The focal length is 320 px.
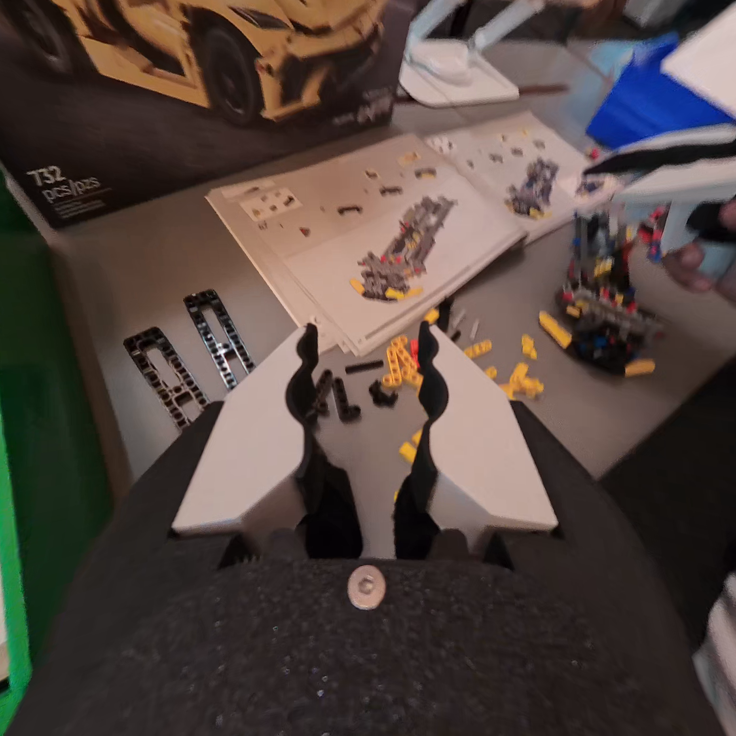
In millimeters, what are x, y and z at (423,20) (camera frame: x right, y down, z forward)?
(78, -475, 431)

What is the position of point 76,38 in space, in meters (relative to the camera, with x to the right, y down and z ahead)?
(-0.169, -0.191, 0.186)

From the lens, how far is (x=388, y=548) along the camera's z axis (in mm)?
203

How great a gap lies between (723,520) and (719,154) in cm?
26.5

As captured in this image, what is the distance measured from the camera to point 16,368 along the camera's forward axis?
0.418ft

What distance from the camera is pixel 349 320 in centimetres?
26.8

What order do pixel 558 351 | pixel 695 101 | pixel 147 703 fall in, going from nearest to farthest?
pixel 147 703, pixel 558 351, pixel 695 101

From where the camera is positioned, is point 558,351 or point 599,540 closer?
point 599,540

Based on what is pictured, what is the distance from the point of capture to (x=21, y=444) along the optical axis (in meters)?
0.112

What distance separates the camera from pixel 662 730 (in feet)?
0.123

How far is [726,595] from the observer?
0.692ft

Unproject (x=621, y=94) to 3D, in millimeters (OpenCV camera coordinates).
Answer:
(376, -405, 463)

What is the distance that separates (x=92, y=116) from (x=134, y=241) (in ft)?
0.264

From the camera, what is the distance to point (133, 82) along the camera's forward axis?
216mm

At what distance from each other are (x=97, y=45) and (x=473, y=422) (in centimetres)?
30.4

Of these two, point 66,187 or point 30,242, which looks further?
point 66,187

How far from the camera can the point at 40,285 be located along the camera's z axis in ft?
0.637

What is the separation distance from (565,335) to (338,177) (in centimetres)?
28.2

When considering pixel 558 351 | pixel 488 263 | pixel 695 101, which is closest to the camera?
pixel 558 351

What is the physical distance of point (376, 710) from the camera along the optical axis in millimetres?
39

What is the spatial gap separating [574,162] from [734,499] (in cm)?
46.3

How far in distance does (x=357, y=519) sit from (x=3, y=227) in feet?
0.828

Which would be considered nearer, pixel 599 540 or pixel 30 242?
pixel 599 540
